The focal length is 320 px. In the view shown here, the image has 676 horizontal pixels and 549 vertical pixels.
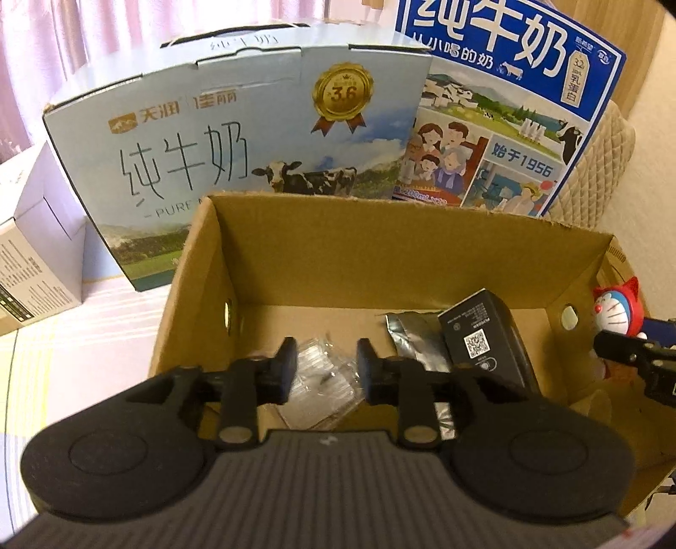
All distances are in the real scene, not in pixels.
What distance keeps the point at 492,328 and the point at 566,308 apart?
6.07 inches

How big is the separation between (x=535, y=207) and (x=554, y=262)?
12.6cm

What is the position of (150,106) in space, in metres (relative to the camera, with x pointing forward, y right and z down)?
(0.149, -0.108, -0.098)

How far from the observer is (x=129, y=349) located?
0.239 m

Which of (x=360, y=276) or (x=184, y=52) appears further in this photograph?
(x=360, y=276)

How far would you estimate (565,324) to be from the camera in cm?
26.1

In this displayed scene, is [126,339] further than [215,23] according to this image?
No

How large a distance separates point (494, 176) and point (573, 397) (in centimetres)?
25.6

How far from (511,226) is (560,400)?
0.203 metres

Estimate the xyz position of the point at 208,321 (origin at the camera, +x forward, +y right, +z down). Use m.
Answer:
(0.175, -0.071, 0.031)

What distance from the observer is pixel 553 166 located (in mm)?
267

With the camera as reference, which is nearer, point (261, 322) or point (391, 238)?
point (391, 238)

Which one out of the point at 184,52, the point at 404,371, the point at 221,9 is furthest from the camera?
the point at 221,9

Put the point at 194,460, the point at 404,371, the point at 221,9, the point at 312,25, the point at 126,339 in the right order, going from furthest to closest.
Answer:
the point at 221,9, the point at 126,339, the point at 312,25, the point at 404,371, the point at 194,460

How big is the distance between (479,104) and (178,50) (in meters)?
0.266

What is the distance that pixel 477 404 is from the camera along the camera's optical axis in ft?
0.225

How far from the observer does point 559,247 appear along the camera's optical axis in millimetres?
207

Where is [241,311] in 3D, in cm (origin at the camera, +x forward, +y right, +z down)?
(26.8, -7.7, 3.7)

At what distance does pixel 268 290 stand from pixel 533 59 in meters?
0.322

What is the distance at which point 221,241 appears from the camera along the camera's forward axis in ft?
0.617

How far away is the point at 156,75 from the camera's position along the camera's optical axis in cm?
13.5

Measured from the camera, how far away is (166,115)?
6.26 inches

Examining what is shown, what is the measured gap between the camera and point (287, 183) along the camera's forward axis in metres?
0.247
